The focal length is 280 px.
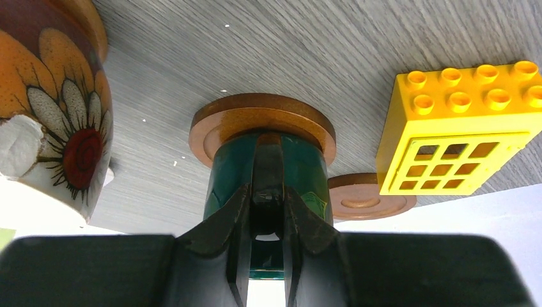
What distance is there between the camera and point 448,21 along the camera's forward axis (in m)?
0.121

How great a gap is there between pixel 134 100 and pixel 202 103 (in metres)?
0.046

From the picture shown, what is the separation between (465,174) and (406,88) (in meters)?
0.076

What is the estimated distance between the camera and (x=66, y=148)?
3.38 inches

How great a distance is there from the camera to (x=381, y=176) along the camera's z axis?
0.673 ft

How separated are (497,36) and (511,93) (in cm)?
2.7

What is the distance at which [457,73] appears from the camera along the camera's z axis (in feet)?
0.449

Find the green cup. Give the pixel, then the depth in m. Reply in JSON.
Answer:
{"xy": [231, 173], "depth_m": 0.169}

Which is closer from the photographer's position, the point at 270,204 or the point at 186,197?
the point at 270,204

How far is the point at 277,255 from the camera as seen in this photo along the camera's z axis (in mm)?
140

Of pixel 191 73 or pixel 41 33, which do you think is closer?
pixel 41 33

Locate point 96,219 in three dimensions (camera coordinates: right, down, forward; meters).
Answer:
(-0.293, 0.108, 0.461)

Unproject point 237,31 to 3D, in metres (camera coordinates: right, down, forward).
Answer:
(-0.016, -0.059, 0.131)

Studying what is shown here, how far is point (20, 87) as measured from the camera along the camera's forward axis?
0.243ft

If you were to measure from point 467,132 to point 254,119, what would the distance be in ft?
0.380

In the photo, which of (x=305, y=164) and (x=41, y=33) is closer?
(x=41, y=33)

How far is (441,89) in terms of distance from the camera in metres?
0.137

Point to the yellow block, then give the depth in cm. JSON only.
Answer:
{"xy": [460, 128], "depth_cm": 13.5}

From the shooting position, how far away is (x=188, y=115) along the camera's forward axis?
0.192 meters
